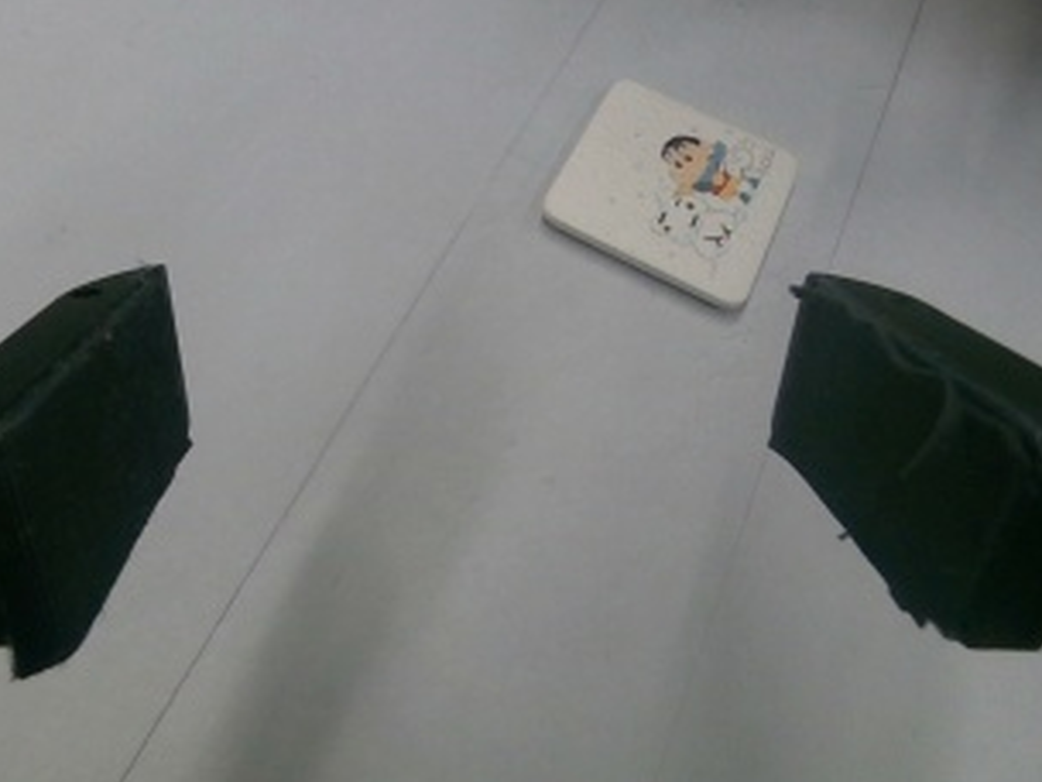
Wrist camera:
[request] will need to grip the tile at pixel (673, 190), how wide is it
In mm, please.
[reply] ~58 millimeters
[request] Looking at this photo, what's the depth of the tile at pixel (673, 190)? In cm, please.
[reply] ~20.3 centimeters
